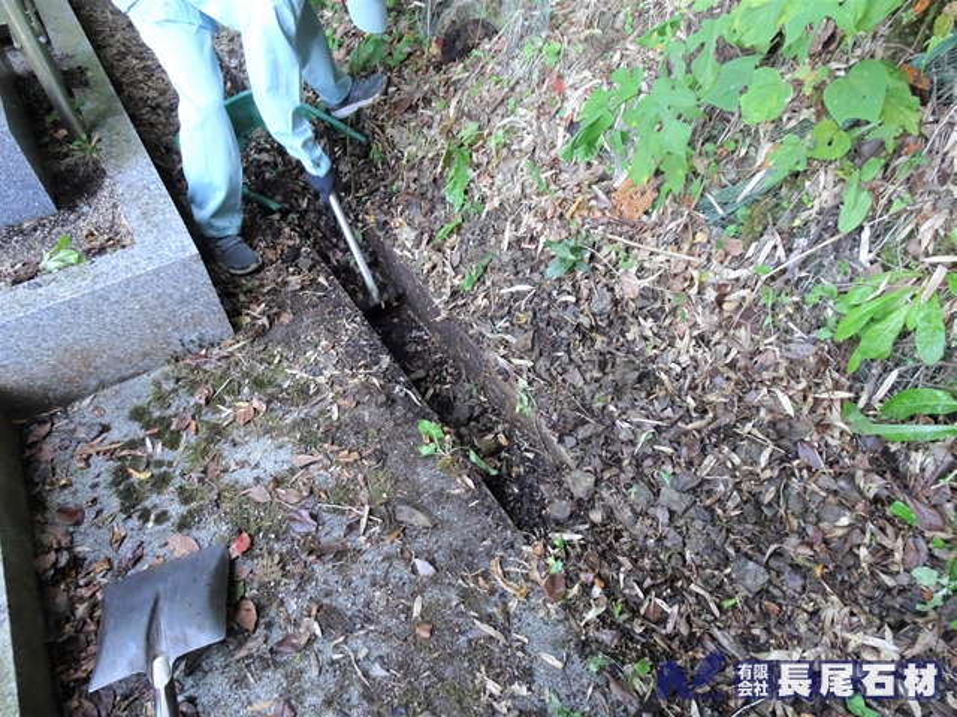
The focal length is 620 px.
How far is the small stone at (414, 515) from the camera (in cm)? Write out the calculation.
Endpoints: (394, 511), (433, 523)
Real size ~ 15.2 cm
Size in the image = sqrt((433 - 394)**2 + (523 - 511)**2) = 41 px
Depth = focal length * real size / size in the image = 620 * 15.2 / 41 = 229.9 cm
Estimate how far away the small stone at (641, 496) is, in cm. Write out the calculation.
Endpoints: (641, 481), (641, 511)
Real size ~ 11.0 cm
Size in the image = 511 - 481 = 30 px
Depth = focal length * real size / size in the image = 620 * 11.0 / 30 = 227.3 cm
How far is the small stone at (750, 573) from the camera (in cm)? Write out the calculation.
Endpoints: (733, 560), (764, 587)
Real size ~ 13.8 cm
Size in the image = sqrt((764 - 733)**2 + (587 - 560)**2) = 41 px
Depth = focal length * real size / size in the image = 620 * 13.8 / 41 = 208.7 cm
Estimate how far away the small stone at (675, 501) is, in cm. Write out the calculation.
Endpoints: (659, 492), (691, 505)
Real size ~ 12.7 cm
Size in the image = sqrt((691 - 659)**2 + (505 - 492)**2) = 35 px
Depth = focal length * real size / size in the image = 620 * 12.7 / 35 = 225.0 cm
